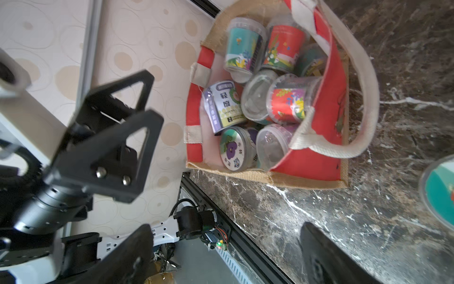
Q: Along the gripper's own up/down axis, how far is the purple-and-white jar from the gripper's pointing line in cm? Digits only. Use signs: + is down.
A: -0.7
Q: Sideways and up-down adjustment to point the claw at the seed jars in cm? Digits only. Count right and down as positive.
A: +5.4, -2.6
Q: In which lateral direction, left or right, does the purple-flower lid sit relative to the gripper?
A: right
Q: How far must I translate sideways so my jaws align with the purple-and-white jar in cm? Digits only. Positive means right.
A: -0.8
Q: Give the depth of the seed jars relative to the camera. Answer in cm. Digits only.
A: 27.6
Q: What's the along-axis gap between the gripper tips and the purple-and-white jar in cm? Digits only.
A: 22.5
